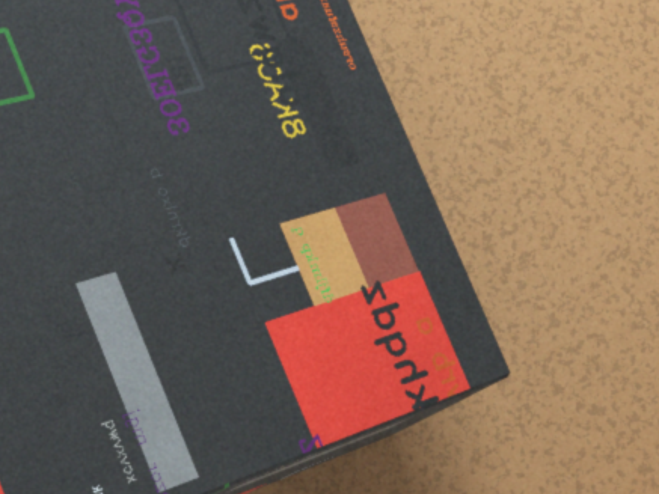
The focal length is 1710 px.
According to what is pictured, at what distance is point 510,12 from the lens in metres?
0.51

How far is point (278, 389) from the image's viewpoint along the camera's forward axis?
15.65 inches

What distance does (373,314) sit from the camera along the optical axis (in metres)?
0.42

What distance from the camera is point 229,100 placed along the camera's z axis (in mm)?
418

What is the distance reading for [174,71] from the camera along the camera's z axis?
41.4cm

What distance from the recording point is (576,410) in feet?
1.59

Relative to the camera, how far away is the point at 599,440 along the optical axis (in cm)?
48.3
